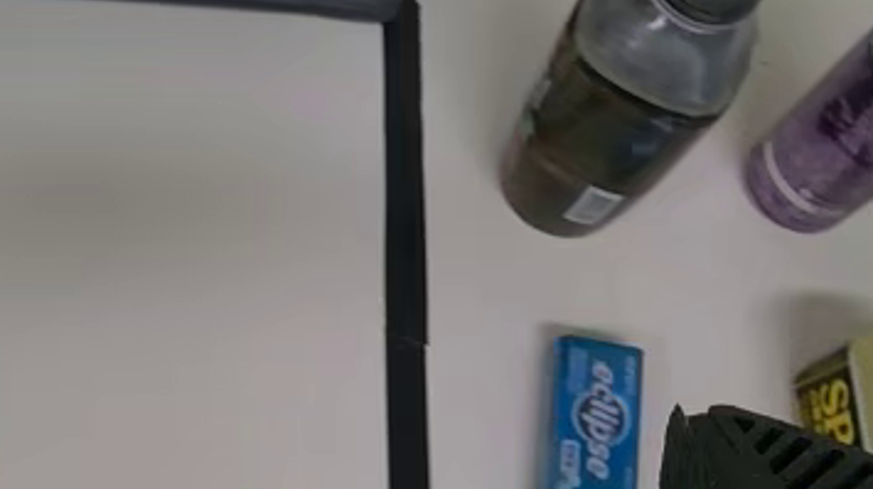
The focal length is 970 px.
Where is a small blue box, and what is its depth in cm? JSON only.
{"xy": [593, 428], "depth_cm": 41.1}
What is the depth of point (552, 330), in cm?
44.2
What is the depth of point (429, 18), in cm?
48.3
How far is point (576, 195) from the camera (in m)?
0.408
